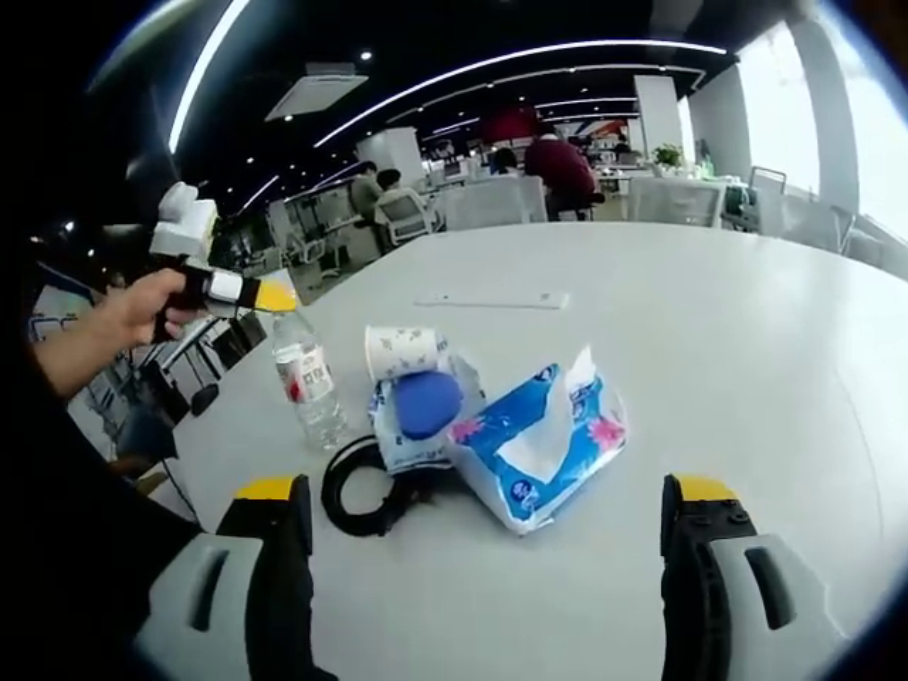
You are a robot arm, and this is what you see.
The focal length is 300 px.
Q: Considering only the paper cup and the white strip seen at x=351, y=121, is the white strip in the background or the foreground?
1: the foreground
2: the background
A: 2
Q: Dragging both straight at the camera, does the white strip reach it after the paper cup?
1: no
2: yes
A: 2
